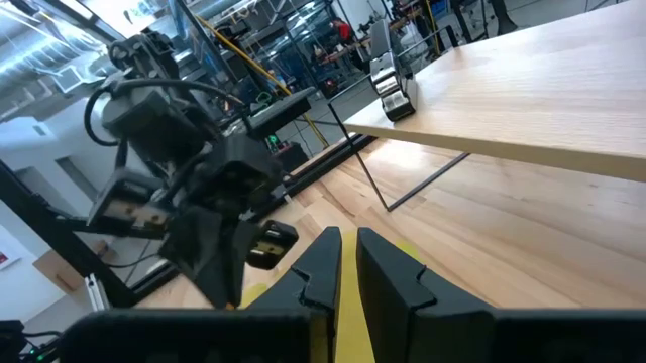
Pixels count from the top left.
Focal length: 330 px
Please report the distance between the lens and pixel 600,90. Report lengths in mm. 175
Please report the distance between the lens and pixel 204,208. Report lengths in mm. 276
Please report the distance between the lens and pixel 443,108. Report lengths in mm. 277
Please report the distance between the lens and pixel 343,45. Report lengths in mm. 4547
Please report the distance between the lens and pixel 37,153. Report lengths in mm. 4055
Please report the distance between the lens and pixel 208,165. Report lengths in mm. 291
